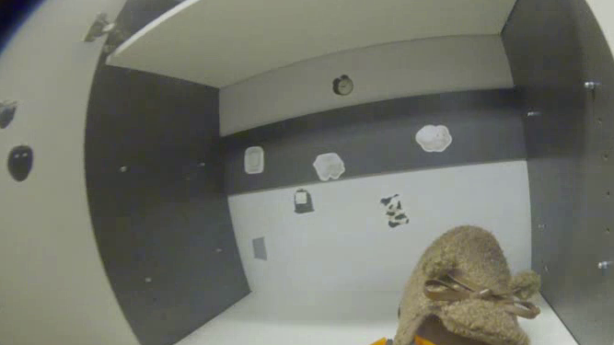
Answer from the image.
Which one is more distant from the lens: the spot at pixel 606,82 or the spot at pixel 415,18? the spot at pixel 415,18
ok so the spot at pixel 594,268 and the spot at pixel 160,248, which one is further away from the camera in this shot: the spot at pixel 160,248
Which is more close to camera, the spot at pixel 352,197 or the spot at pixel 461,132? the spot at pixel 461,132
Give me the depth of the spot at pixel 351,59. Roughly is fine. 423 mm
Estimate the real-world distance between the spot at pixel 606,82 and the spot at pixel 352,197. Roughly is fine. 353 mm
